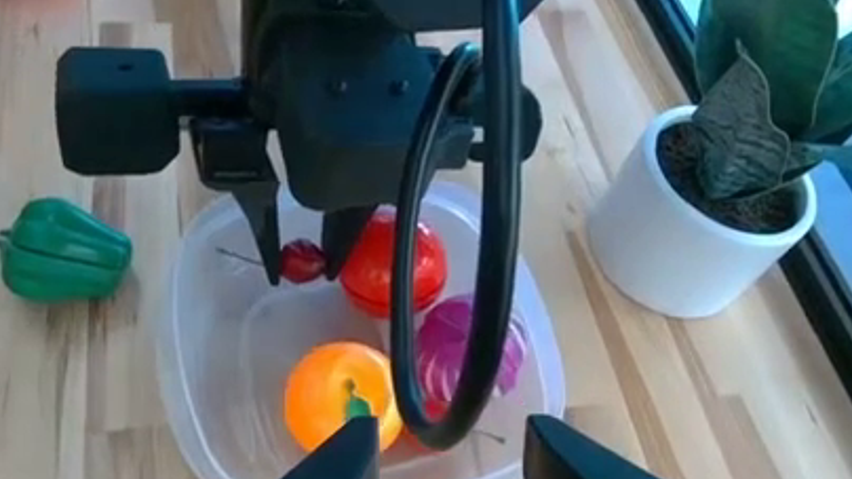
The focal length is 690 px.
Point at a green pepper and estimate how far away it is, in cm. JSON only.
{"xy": [62, 252], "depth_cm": 30.6}
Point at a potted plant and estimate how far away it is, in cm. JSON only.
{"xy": [758, 146], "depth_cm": 30.3}
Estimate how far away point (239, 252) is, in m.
0.358
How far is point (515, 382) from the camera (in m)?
0.340
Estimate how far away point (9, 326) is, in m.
0.323
